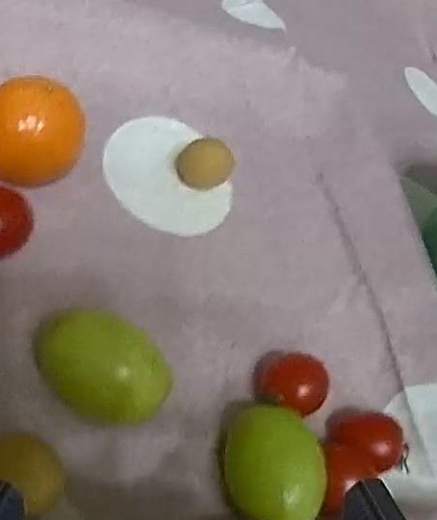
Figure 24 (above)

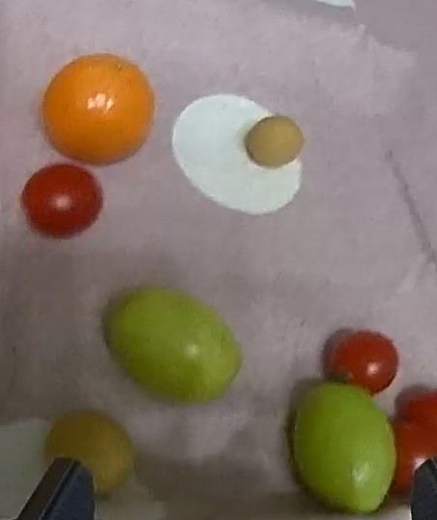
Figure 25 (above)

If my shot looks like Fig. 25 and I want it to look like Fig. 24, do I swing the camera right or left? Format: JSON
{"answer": "right"}

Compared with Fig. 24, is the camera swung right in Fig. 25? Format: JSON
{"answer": "no"}

